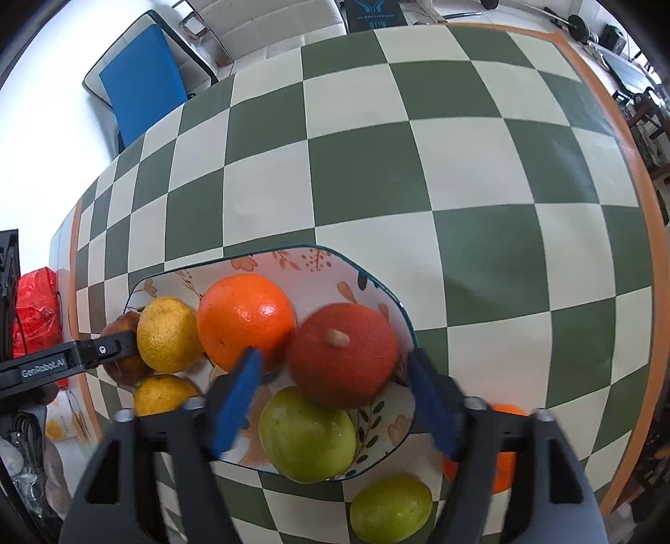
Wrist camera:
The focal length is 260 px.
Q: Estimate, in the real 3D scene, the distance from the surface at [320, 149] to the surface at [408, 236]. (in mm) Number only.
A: 91
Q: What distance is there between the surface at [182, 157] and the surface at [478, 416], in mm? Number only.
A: 305
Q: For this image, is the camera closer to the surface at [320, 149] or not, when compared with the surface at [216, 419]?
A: Nope
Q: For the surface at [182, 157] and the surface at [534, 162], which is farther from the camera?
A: surface at [182, 157]
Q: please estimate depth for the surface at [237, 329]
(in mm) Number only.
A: 122
